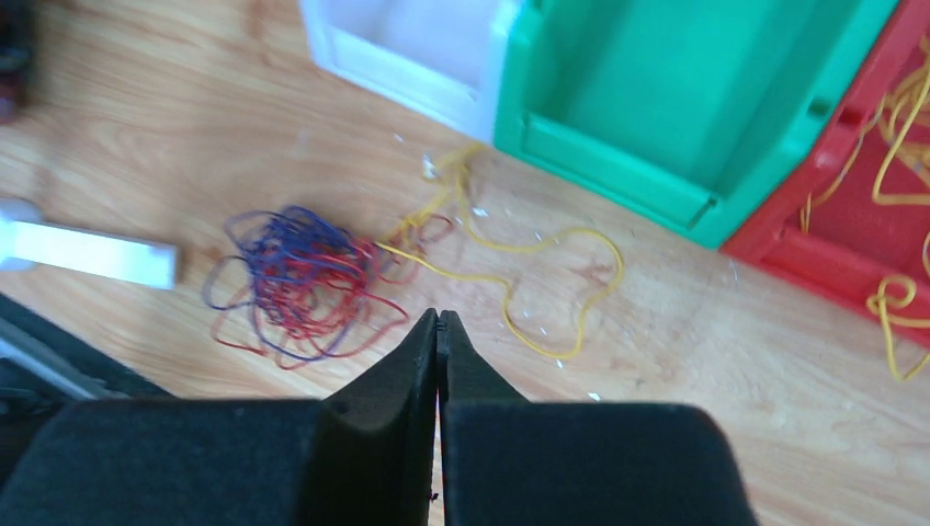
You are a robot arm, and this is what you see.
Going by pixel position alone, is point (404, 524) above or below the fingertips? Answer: Below
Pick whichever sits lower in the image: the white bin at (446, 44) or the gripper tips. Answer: The gripper tips
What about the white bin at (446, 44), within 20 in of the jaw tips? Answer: Yes
